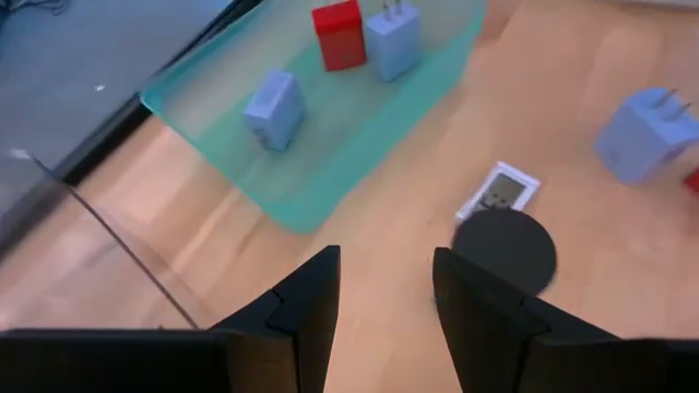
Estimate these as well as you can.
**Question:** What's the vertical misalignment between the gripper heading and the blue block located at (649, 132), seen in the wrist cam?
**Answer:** 1.7 cm up

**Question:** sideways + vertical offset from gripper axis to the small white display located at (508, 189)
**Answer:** 10.9 cm right, then 2.9 cm down

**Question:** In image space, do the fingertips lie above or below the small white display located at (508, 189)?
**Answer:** Below

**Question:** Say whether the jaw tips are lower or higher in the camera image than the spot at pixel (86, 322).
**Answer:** Higher

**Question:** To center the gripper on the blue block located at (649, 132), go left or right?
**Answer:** Right

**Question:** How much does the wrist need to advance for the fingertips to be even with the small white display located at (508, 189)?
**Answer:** 16.1 cm

